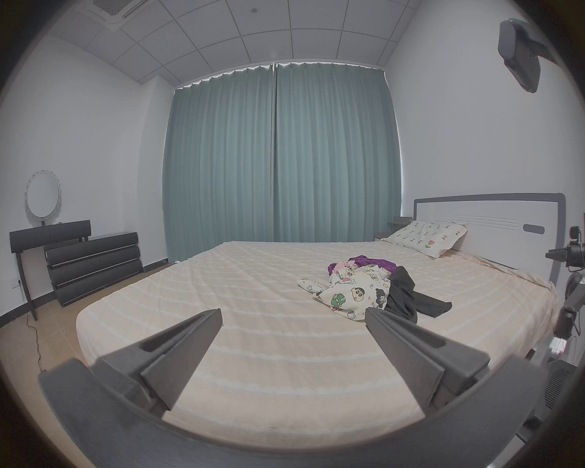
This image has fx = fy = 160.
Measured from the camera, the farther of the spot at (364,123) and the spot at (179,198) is the spot at (179,198).
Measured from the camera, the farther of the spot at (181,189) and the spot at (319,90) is the spot at (181,189).
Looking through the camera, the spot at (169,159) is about 1.84 meters away.
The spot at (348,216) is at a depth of 1.82 meters.
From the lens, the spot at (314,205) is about 1.81 meters away.
